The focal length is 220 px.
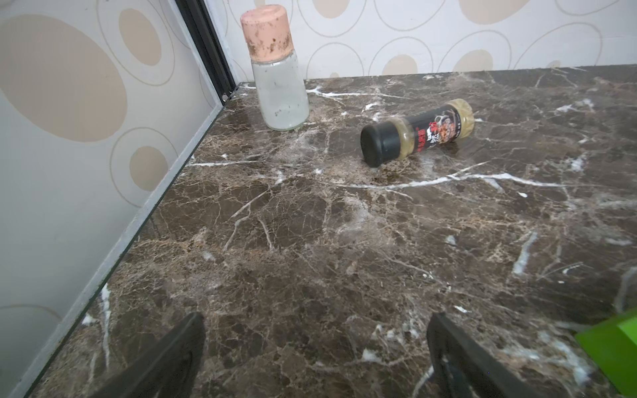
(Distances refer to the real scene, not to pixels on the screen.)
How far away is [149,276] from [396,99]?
340 mm

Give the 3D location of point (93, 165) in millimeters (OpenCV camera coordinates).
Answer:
(-246, -34, 246)

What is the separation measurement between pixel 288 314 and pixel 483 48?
44.3cm

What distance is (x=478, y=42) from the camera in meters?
0.337

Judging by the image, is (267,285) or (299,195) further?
(299,195)

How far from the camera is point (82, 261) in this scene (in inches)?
9.40

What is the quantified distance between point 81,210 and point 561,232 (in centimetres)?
44.7

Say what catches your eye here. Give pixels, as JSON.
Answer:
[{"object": "clear glass shaker", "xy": [280, 96]}]

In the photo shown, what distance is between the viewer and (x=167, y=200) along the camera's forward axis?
0.247 metres

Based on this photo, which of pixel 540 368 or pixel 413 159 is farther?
pixel 413 159

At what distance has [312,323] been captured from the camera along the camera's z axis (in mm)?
158

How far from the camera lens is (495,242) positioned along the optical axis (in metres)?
0.175

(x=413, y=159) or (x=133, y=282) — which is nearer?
(x=133, y=282)

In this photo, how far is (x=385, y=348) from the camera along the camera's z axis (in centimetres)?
14.4

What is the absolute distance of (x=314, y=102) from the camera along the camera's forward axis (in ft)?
1.079

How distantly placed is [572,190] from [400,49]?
28.7 centimetres

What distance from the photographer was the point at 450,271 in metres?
0.167

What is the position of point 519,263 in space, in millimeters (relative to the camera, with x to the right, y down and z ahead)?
(150, 45, 164)
